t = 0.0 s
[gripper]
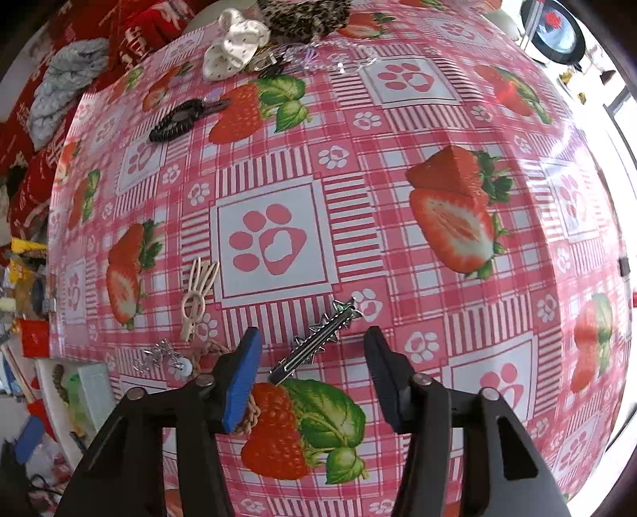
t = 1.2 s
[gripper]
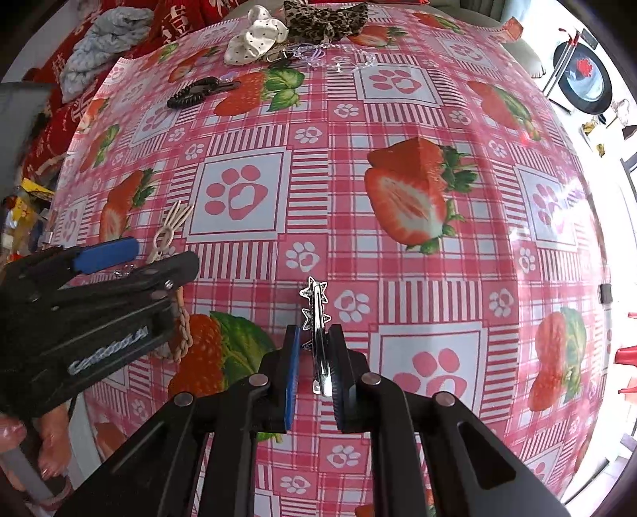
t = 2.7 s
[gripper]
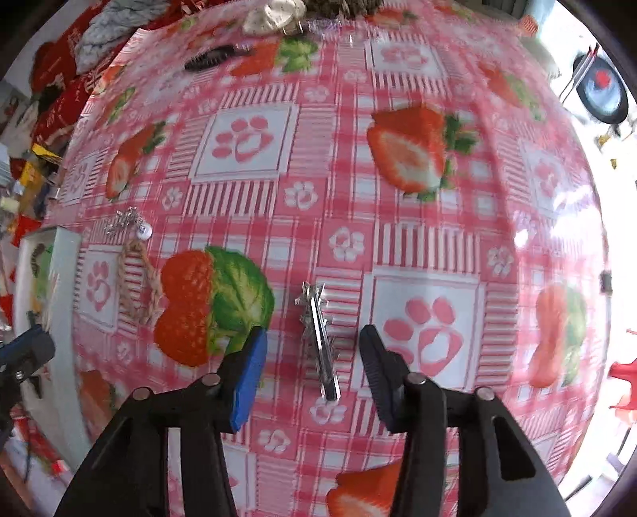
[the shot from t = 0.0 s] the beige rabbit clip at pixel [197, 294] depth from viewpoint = 0.141 metres
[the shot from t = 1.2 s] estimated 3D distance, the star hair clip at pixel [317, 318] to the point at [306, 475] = 0.104 metres
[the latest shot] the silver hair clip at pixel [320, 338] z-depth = 0.120 metres
